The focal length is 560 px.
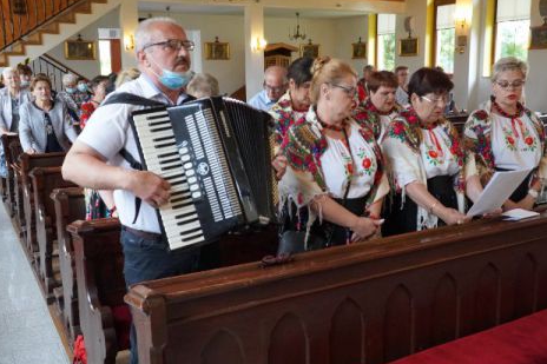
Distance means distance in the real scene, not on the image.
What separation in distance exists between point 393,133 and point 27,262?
3202 mm

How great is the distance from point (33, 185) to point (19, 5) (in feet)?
22.0

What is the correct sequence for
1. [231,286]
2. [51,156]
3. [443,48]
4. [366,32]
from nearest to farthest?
[231,286] < [51,156] < [443,48] < [366,32]

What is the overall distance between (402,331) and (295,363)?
0.43 m

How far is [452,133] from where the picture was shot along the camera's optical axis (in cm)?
244

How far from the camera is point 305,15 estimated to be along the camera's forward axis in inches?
544

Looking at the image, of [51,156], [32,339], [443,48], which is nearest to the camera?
[32,339]

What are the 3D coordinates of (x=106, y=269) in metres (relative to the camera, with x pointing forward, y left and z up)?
(2.35, 0.70, -0.36)

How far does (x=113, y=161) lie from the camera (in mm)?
1766

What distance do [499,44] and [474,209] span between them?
9.82m

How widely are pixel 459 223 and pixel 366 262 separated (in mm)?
669

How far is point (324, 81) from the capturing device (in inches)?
82.7

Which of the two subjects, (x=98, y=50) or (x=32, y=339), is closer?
(x=32, y=339)

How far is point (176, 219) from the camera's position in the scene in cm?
155

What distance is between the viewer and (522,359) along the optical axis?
5.86 feet

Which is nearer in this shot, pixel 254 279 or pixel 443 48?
pixel 254 279

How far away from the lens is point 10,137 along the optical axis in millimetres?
5597

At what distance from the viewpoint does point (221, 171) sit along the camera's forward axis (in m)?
1.58

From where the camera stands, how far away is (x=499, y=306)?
6.90ft

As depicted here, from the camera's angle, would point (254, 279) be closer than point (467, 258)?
Yes

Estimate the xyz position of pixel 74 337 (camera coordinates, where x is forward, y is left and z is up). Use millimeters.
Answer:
(2812, 992, -777)

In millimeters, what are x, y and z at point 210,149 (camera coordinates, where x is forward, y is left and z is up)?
(1574, 177, 93)

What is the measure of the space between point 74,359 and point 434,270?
1.70m
